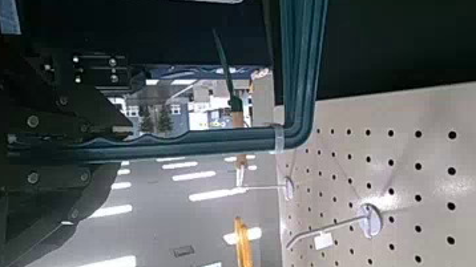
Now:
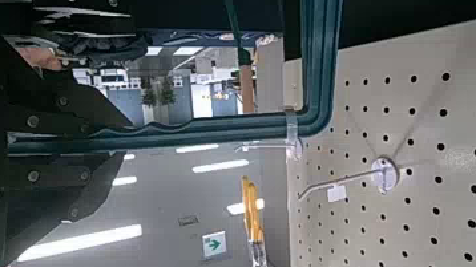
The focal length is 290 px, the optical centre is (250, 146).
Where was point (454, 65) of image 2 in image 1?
[424, 124]
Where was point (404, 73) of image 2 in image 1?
[383, 127]
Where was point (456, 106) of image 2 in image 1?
[429, 162]
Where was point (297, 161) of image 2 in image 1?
[288, 201]
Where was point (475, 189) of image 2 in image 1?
[450, 240]
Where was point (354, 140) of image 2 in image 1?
[340, 185]
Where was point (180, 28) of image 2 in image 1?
[176, 63]
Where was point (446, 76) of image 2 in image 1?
[418, 133]
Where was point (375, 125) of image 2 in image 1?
[359, 173]
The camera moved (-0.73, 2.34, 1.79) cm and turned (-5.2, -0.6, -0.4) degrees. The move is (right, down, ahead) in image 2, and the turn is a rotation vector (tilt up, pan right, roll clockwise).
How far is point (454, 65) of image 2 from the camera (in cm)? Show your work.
Match in image 1: (424, 124)
Lens distortion: small
Corrected for the turn = (424, 124) rotated by (5.2, 0.6, 0.4) degrees = (430, 98)
Shift in y = 98 - 65 = 33 px
Pixels from centre = 98 - 146 = -48 px
Depth = (focal length * move down - pixels from centre * move ahead) / shift = (290 * 2.34 - (-48) * 1.79) / 33 = (678.6 - (-85.92)) / 33 = 764.52 / 33 = 23.2 cm
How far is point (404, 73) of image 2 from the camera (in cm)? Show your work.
Match in image 1: (383, 127)
Lens distortion: small
Corrected for the turn = (383, 127) rotated by (5.2, 0.6, 0.4) degrees = (388, 101)
Shift in y = 101 - 73 = 28 px
Pixels from centre = 101 - 146 = -45 px
Depth = (focal length * move down - pixels from centre * move ahead) / shift = (290 * 2.34 - (-45) * 1.79) / 28 = (678.6 - (-80.55)) / 28 = 759.15 / 28 = 27.1 cm
